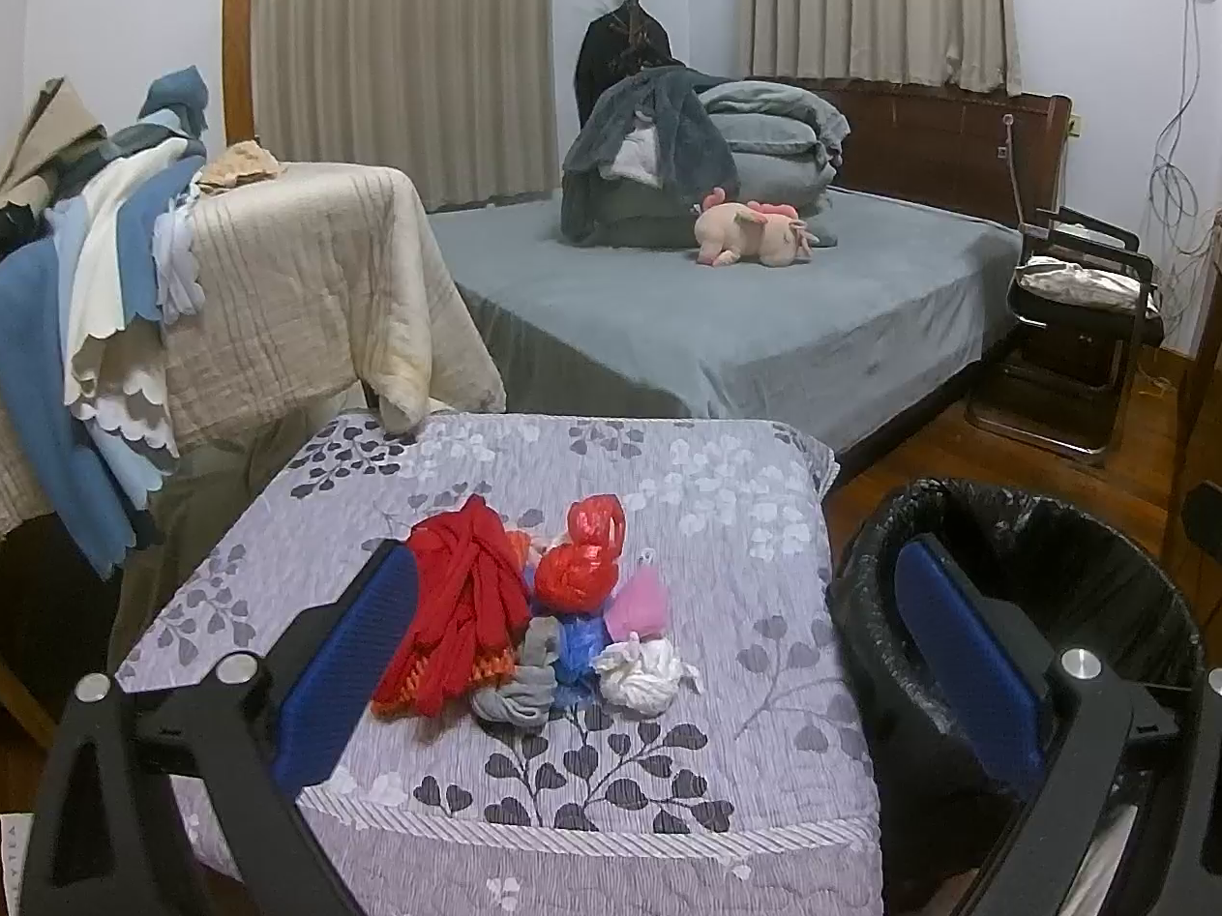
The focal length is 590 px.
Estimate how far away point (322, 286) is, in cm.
62.9
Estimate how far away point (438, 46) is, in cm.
230.4
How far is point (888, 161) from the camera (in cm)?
250.5
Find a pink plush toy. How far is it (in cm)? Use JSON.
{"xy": [730, 228], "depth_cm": 146.3}
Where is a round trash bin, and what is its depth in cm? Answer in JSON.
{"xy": [1079, 578], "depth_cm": 44.7}
